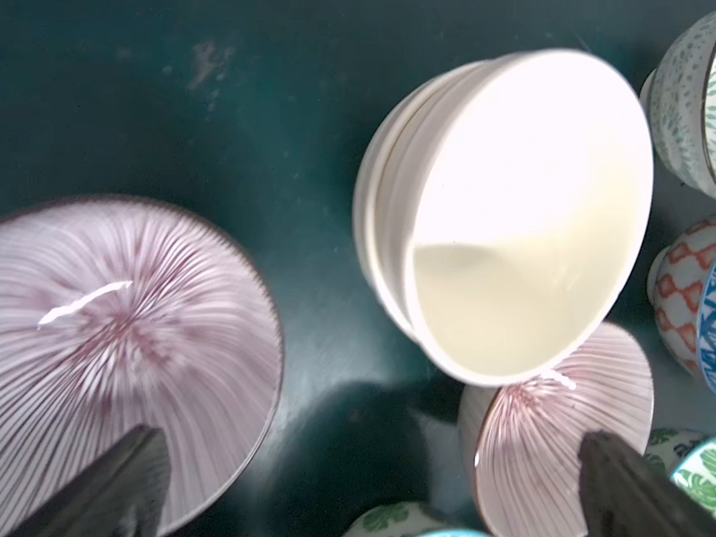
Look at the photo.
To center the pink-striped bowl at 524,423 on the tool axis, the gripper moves 3.2 in right and 4.6 in down.
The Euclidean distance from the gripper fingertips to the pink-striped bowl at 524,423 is 6.8 in.
